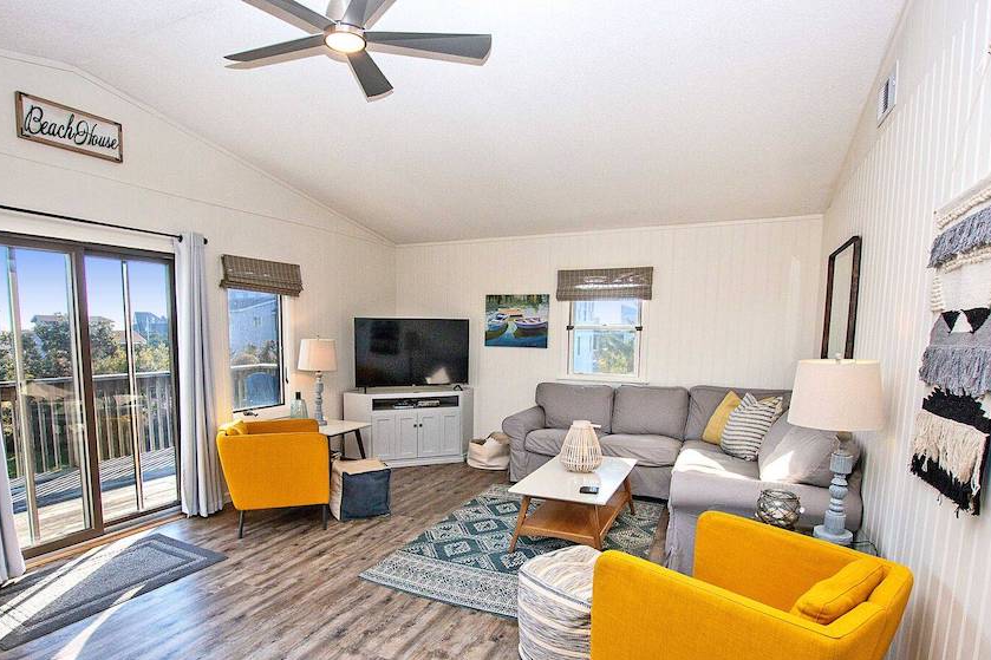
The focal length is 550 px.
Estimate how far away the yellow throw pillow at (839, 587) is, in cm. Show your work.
Opposite edges: (801, 617), (883, 565)
Real span ≈ 26.4 cm
Apparent span = √((883 − 801)² + (617 − 565)²) = 97 px
Depth = focal length × real span ÷ apparent span = 550 × 26.4 ÷ 97 = 149.7 cm
